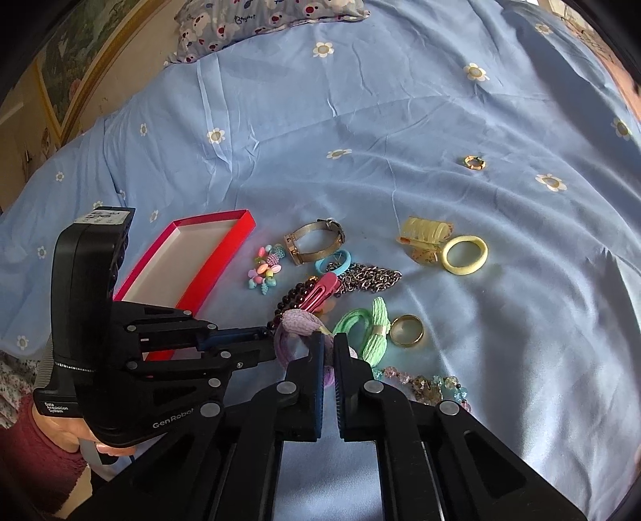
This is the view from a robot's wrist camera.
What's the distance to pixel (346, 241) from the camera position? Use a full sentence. From where the picture was taken, pixel (346, 241) is about 0.241 m away.
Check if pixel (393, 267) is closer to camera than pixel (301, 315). no
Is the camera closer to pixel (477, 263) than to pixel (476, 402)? no
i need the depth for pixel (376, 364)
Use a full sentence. The depth at pixel (376, 364) is 0.137 m.
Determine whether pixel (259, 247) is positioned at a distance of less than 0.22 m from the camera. no
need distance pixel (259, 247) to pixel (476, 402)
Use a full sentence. Taking depth into account, pixel (259, 247) and pixel (476, 402) are 0.273 m apart.
